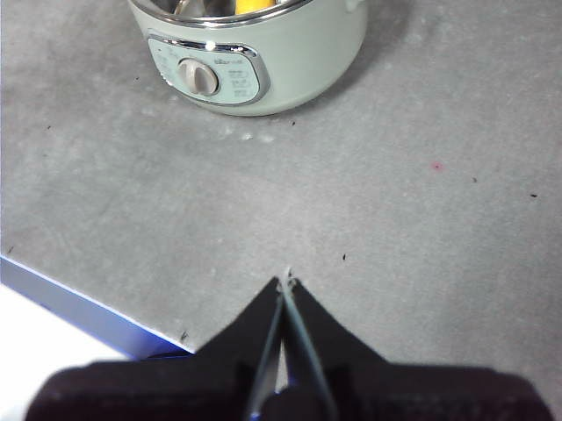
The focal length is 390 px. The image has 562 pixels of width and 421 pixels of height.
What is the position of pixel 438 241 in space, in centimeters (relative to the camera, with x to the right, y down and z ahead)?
(13.7, 3.0, 36.2)

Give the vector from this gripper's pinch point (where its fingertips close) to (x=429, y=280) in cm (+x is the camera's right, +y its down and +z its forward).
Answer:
(12.5, 3.7, 21.5)

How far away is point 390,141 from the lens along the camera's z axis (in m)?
0.41

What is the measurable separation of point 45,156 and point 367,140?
0.37 metres

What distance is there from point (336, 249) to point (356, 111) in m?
0.16

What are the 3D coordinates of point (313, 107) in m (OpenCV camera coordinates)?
(0.028, -0.115, 0.445)

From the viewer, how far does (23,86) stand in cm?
51.4

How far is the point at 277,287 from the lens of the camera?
0.390ft

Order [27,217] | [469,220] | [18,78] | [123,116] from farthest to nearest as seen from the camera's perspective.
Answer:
1. [18,78]
2. [123,116]
3. [27,217]
4. [469,220]

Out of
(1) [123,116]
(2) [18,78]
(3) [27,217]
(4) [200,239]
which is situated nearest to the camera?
(4) [200,239]

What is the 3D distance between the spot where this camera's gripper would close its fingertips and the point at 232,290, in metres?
0.24

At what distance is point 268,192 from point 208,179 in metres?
0.07

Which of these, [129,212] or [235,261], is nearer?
[235,261]

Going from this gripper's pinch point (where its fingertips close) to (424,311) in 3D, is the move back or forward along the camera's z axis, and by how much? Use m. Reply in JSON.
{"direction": "forward", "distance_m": 0.204}

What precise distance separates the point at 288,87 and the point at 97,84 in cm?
26.5

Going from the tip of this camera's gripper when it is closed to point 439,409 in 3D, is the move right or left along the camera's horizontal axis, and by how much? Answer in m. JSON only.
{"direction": "right", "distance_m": 0.020}

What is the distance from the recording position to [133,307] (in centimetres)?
37.2

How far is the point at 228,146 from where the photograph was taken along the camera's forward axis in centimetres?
43.7

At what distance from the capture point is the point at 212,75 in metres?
0.36

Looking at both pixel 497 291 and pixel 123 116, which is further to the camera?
pixel 123 116

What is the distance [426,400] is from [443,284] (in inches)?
12.51

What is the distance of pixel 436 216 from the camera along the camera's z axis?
37.3cm

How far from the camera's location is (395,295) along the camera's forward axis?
13.66 inches

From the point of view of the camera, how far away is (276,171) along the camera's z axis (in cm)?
41.6

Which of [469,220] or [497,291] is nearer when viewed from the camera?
[497,291]

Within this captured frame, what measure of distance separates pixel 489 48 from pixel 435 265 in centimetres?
26.8

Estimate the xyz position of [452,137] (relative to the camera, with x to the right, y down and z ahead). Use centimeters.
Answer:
(16.8, -7.4, 40.7)
